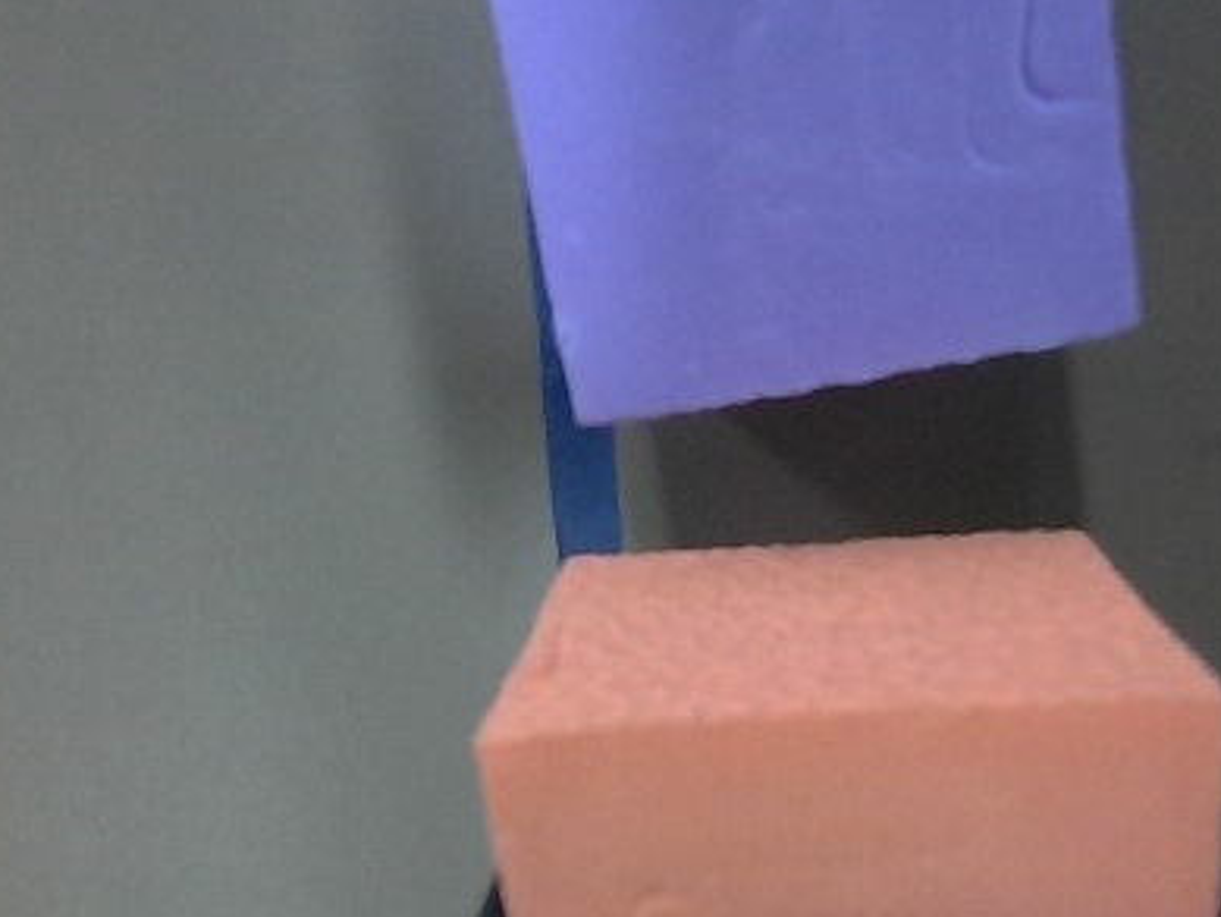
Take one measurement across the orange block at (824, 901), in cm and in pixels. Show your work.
True size ~ 5.6 cm
Endpoints: (506, 901), (1216, 901)
Apparent size = 1216 - 506 = 710 px
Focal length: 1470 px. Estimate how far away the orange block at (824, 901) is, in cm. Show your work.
Depth = focal length * true size / apparent size = 1470 * 5.6 / 710 = 11.6 cm
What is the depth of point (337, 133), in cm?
20.3
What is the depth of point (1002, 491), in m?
0.211
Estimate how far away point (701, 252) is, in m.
0.145
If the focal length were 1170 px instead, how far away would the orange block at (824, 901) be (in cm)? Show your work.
Depth = focal length * true size / apparent size = 1170 * 5.6 / 710 = 9.2 cm
